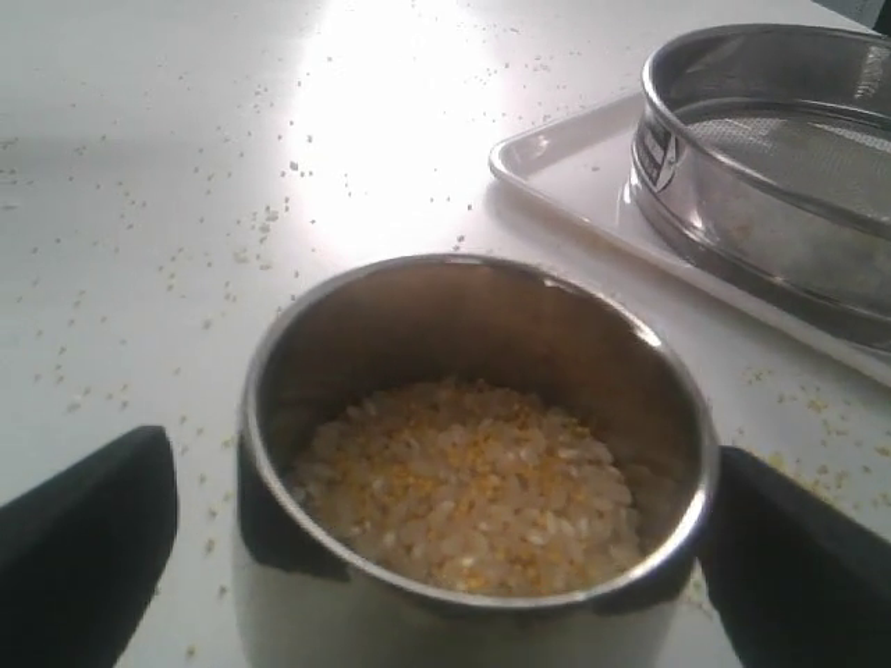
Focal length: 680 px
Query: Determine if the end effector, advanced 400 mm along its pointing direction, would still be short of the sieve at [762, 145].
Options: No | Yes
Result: No
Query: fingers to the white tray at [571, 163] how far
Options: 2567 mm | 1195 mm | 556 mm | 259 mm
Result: 259 mm
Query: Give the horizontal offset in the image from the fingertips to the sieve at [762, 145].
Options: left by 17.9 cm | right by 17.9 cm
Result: right by 17.9 cm
